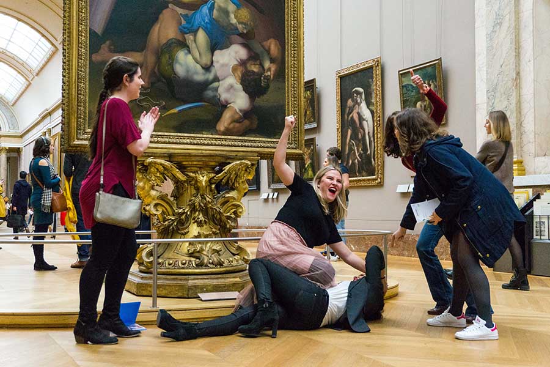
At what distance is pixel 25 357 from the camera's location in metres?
3.21

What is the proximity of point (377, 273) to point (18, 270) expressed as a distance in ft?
15.8

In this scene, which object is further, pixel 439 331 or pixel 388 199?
pixel 388 199

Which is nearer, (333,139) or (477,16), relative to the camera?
(477,16)

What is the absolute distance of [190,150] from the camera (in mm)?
5410

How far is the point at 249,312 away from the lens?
152 inches

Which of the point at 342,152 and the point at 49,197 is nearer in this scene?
the point at 49,197

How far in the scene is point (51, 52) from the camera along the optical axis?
2534cm

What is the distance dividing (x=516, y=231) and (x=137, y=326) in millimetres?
5391

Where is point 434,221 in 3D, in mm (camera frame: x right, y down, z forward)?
(1067, 251, 3775)

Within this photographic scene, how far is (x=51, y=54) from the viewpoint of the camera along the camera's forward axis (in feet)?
83.6

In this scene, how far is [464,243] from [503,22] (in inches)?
234

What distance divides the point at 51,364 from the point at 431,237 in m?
2.95

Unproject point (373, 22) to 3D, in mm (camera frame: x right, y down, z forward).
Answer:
(1930, -3169, 11125)

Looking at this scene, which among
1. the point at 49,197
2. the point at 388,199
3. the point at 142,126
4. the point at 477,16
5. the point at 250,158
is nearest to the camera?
the point at 142,126

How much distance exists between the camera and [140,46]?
523 centimetres

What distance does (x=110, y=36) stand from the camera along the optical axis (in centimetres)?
510

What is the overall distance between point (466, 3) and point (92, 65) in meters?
6.54

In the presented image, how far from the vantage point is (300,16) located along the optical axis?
630 cm

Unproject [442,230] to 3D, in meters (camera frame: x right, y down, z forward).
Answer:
(1.27, 0.36, 4.28)

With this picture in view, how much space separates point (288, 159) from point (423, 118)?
230cm

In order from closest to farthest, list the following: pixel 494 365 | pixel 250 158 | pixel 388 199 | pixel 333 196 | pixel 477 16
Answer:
1. pixel 494 365
2. pixel 333 196
3. pixel 250 158
4. pixel 477 16
5. pixel 388 199

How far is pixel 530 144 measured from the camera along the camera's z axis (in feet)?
27.1
